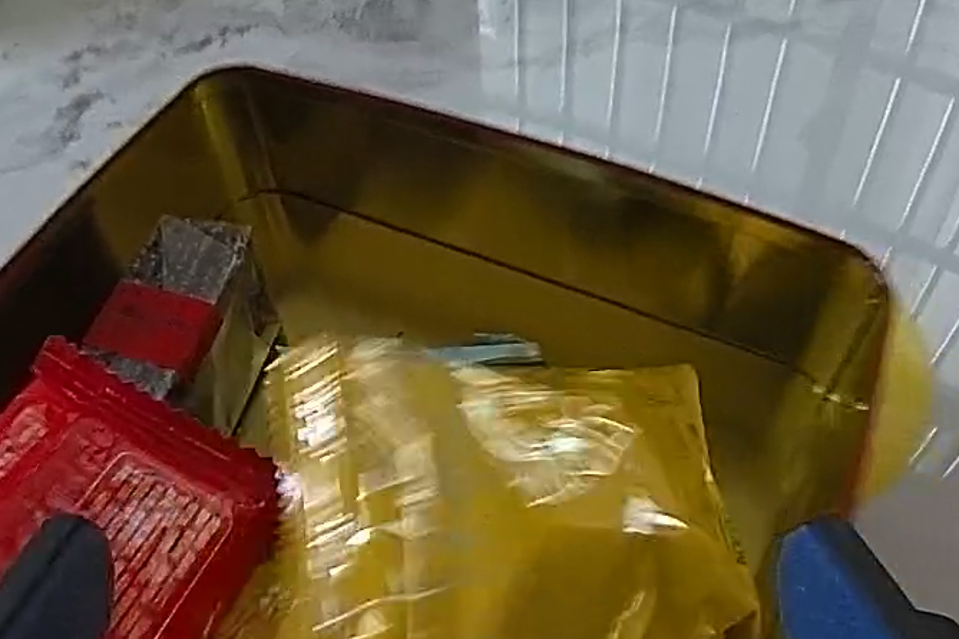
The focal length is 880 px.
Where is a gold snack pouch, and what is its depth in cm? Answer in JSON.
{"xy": [506, 523], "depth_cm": 14.0}
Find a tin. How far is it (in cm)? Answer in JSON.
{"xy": [549, 194], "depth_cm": 19.9}
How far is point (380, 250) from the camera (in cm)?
23.5
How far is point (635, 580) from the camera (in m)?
0.140
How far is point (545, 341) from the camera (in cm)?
21.6
